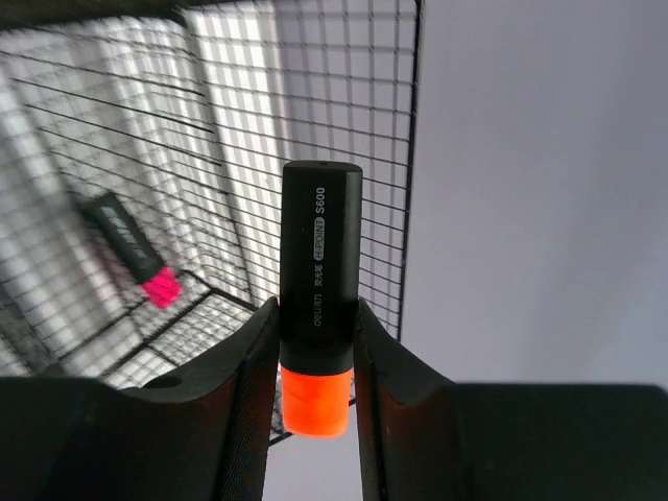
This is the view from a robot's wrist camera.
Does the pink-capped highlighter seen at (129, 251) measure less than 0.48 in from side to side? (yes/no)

No

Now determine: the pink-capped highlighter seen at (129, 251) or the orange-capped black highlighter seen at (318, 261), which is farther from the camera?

pink-capped highlighter

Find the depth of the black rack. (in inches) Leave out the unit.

15.8

